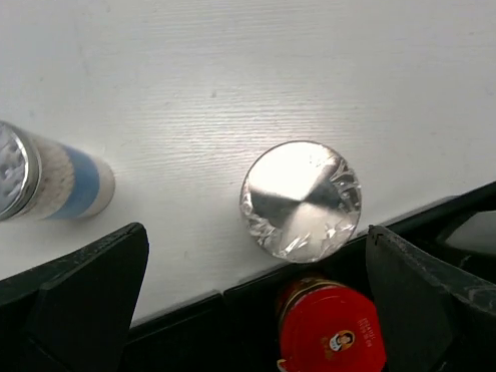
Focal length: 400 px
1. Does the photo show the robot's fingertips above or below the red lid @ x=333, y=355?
In the photo, the robot's fingertips are above the red lid @ x=333, y=355.
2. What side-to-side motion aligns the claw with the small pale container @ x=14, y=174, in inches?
Just about 5 in to the left.
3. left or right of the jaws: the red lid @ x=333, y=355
Right, that's it.
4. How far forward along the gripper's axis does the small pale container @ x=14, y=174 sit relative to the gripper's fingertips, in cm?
6 cm from the fingertips.
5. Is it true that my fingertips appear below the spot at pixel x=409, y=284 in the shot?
No.
